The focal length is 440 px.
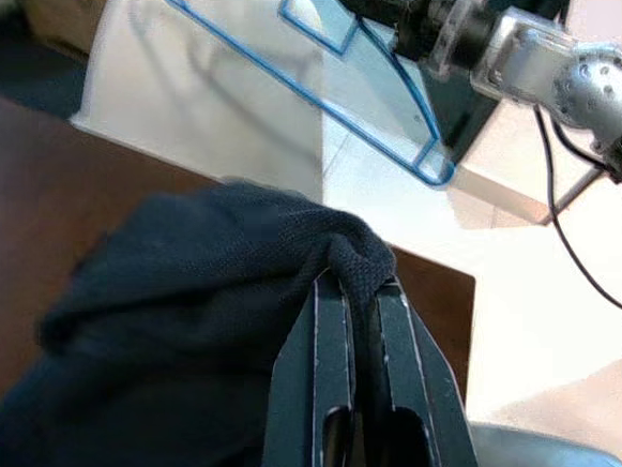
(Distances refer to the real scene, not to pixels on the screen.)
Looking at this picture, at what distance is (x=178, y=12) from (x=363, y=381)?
508 mm

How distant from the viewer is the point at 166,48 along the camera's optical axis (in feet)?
1.631

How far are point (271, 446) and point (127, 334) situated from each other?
3.56 inches

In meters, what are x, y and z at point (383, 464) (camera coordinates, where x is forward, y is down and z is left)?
(0.068, 0.036, -0.011)

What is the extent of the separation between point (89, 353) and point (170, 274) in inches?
1.82

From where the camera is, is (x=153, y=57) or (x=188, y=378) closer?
(x=188, y=378)

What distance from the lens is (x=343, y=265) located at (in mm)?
89

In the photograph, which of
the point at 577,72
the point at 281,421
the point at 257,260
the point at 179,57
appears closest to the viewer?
the point at 281,421

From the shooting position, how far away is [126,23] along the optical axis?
495 millimetres

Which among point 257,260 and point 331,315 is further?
point 257,260

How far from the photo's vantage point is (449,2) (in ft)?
0.997

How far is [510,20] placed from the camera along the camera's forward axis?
293mm

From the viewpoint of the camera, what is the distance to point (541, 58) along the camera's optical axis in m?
0.288

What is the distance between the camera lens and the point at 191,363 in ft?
0.438

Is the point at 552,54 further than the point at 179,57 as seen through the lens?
No

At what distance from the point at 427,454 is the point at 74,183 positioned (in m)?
0.371

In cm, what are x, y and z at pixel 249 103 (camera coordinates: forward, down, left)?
(49.9, -15.0, 7.0)

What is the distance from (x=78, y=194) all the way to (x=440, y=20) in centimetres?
31.0

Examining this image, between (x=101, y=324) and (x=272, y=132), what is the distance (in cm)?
39.6

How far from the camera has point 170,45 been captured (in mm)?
494

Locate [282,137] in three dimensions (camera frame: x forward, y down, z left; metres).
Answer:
(0.508, -0.112, 0.034)

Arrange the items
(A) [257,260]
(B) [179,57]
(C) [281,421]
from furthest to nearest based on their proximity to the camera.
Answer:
(B) [179,57] → (A) [257,260] → (C) [281,421]

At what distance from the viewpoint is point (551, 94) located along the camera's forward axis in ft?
0.968
